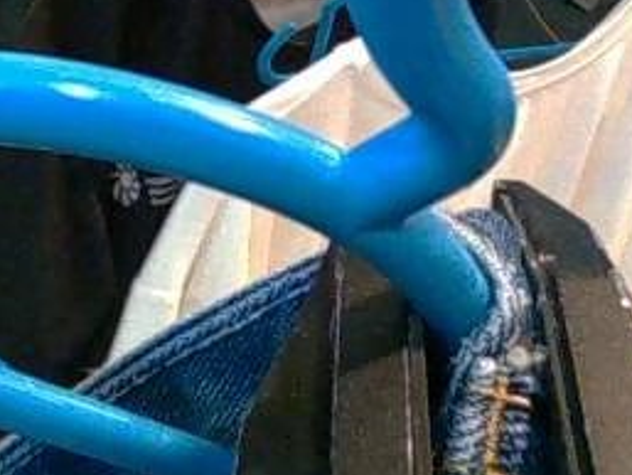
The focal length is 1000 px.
1. how far is it pixel (254, 439) to pixel (264, 8)
[cm]
Best guess: 51.1 centimeters.
2. Work out how far pixel (151, 43) is from the camera's viewpoint. [cm]
Depth: 52.8 centimeters.
3. From the camera, how far is pixel (611, 153)? [cm]
I'd say 56.0 centimeters.
4. Distance of pixel (153, 296) from the lens? [cm]
It's roughly 47.2 centimeters from the lens.
5. Quick check: how far is pixel (611, 153) from pixel (153, 296)? [cm]
It comes to 27.0 centimeters.
